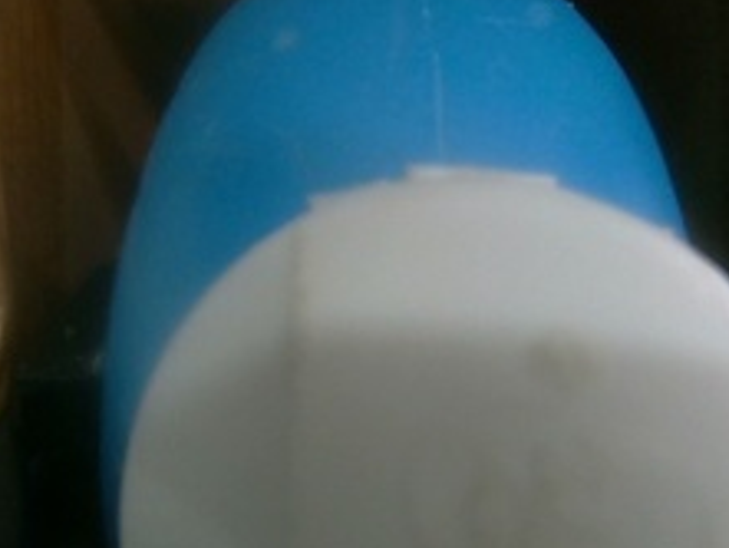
From the lens, the surface at (18, 298) is about 7.4 cm away.
Out of the surface at (644, 11) and the surface at (476, 351), closest to the camera is the surface at (476, 351).
Comparing how far the surface at (694, 123) and the white cap at pixel (479, 440) are from the camera, the nearer is the white cap at pixel (479, 440).
